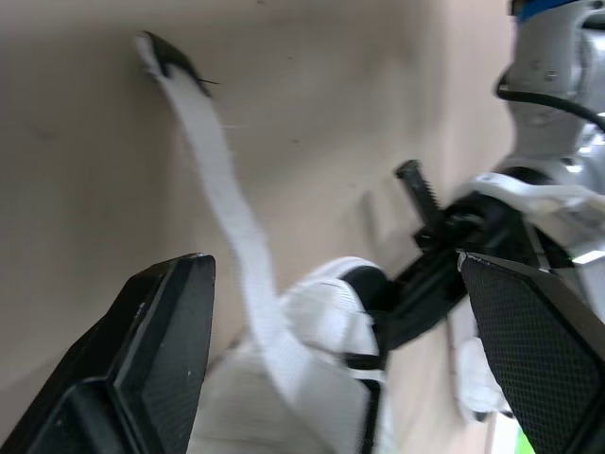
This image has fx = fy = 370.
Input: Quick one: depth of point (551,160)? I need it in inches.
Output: About 8.3 in.
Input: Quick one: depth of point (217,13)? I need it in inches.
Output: About 5.0 in.
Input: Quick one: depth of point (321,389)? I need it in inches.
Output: About 4.6 in.
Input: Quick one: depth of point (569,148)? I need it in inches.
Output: About 8.1 in.
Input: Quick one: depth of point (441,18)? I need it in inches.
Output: About 11.3 in.
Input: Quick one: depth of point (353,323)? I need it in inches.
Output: About 5.9 in.
